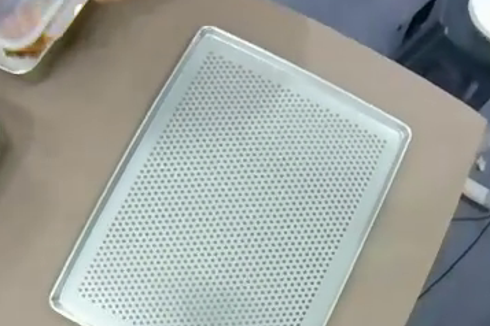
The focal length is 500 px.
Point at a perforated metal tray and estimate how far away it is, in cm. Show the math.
Pixel: (216, 251)
Opposite edges: (120, 163), (348, 276)
Size in pixels = √((348 - 120)² + (276 - 163)²) = 254 px
True size ≈ 30.8 cm
Distance from the camera = focal length × true size / size in pixels = 500 × 30.8 / 254 = 60.6 cm
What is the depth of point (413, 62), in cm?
133.8
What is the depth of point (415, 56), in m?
1.313
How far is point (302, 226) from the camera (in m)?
0.598
